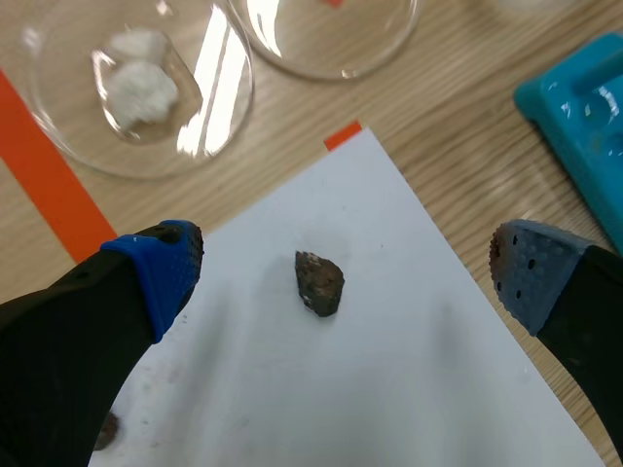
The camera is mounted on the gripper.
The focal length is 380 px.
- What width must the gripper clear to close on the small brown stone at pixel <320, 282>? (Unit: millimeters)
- 18 mm
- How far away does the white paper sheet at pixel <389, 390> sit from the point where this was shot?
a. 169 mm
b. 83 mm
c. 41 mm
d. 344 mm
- a
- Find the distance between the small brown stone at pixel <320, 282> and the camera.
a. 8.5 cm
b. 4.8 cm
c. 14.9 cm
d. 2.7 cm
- c
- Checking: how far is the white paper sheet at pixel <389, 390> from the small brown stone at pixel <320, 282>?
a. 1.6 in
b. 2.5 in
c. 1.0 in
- b
